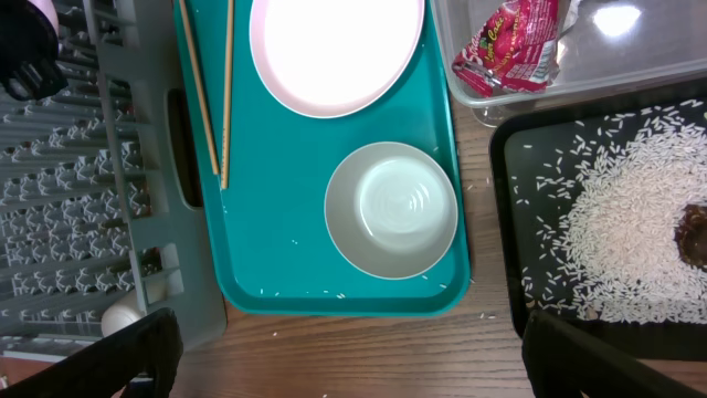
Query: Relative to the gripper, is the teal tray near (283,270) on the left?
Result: yes
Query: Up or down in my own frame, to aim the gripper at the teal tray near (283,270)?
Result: down
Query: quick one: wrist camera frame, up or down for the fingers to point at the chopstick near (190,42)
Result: up
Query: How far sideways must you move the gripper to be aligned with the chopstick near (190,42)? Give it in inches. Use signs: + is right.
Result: -7.5
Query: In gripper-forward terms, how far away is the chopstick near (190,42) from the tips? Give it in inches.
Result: 15.2
